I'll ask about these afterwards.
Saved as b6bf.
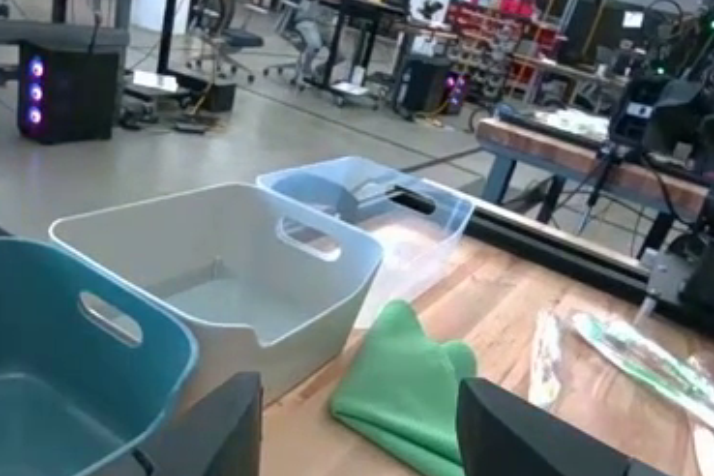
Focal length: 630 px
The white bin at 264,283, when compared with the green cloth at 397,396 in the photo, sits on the left.
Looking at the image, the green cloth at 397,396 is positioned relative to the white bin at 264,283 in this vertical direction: down.
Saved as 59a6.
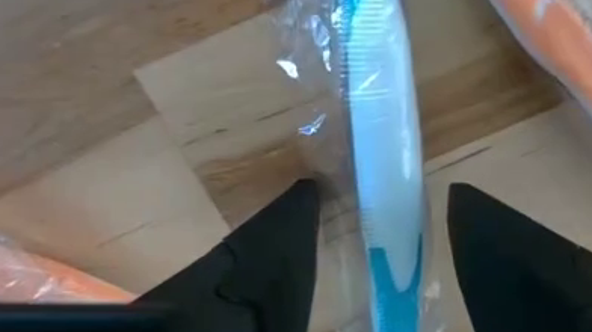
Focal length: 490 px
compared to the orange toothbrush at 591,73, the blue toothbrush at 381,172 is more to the left in this shot.
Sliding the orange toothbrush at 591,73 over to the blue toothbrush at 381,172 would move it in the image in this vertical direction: down.
